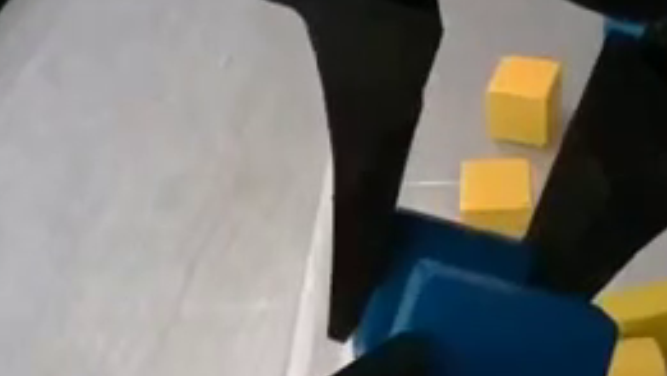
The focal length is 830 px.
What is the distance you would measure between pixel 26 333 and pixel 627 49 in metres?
0.296

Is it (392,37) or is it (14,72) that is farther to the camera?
(14,72)

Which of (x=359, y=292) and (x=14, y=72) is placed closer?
(x=359, y=292)

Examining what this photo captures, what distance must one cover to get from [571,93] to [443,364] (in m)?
0.333

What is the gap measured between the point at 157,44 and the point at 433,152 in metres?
0.197

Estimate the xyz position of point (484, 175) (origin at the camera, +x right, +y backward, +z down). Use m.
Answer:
(0.063, -0.342, -0.005)

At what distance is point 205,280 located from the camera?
373 mm

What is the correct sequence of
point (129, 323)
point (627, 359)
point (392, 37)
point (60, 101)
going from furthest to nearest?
1. point (60, 101)
2. point (129, 323)
3. point (627, 359)
4. point (392, 37)

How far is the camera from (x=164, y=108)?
47.0 cm

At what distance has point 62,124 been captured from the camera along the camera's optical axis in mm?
476

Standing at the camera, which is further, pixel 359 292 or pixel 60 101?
pixel 60 101

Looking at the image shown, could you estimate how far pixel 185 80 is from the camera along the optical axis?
0.485m

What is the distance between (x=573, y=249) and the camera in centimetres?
14.9

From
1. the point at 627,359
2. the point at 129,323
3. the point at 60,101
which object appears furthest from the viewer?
the point at 60,101

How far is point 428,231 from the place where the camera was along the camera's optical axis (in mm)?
161

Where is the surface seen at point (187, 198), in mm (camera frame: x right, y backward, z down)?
(-67, -413, 5)

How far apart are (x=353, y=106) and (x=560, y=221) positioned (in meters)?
0.049

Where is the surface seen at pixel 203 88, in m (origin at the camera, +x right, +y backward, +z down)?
(-0.068, -0.476, -0.054)

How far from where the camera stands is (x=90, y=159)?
447 millimetres

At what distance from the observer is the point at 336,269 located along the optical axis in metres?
0.155

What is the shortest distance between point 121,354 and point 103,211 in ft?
0.292

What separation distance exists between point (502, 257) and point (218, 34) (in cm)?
38.2

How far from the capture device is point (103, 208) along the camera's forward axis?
16.49 inches
